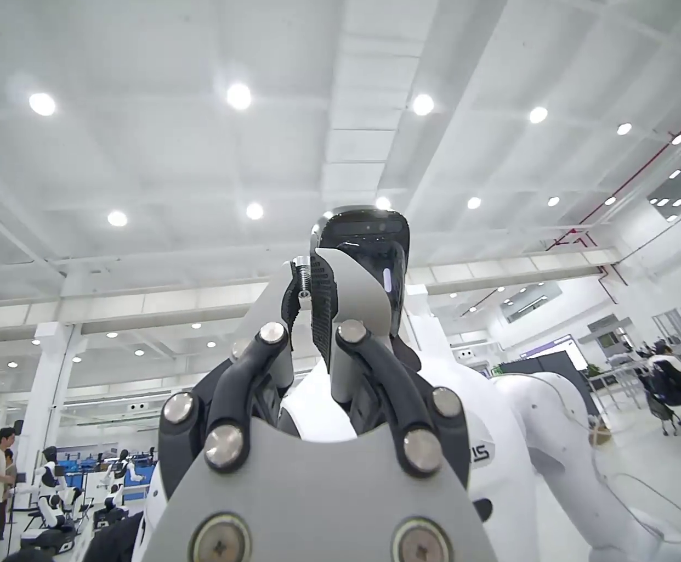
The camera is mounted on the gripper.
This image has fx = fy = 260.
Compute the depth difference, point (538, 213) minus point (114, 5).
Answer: 11.6 ft
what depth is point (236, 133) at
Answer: 9.8 ft
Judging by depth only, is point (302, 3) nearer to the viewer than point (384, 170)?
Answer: yes
